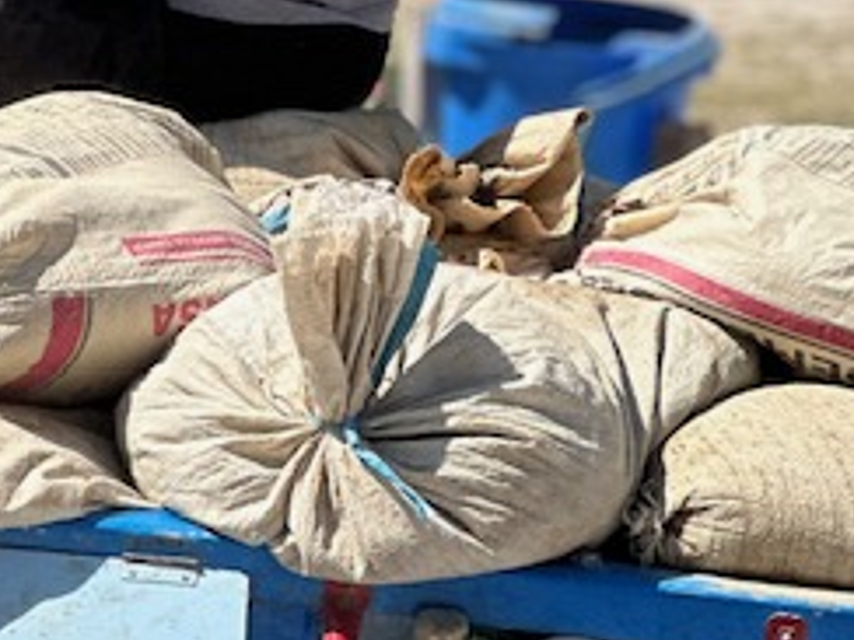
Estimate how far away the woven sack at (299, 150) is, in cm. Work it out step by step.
Endpoints: (223, 168), (416, 135)
Physical size ~ 22.1 cm
Size in pixels = sqrt((416 - 223)**2 + (168 - 135)**2) = 196 px
Focal length ~ 2770 px
Distance from the camera = focal length * physical size / size in pixels = 2770 * 22.1 / 196 = 312.3 cm
